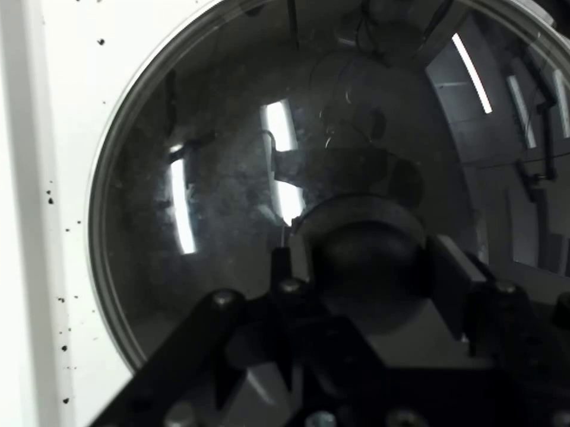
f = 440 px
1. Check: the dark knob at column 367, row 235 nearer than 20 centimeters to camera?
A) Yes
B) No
A)
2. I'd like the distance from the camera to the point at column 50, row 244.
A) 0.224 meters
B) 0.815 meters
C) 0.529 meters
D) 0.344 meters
D)
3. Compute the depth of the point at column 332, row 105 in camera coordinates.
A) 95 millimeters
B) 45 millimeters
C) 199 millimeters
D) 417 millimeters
C)
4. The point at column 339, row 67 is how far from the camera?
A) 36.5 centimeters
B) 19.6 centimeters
B)
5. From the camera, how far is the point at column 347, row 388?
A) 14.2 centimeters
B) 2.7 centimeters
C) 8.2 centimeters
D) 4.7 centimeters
C)
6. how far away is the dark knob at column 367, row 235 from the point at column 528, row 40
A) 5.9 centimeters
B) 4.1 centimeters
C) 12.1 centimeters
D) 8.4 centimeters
C)
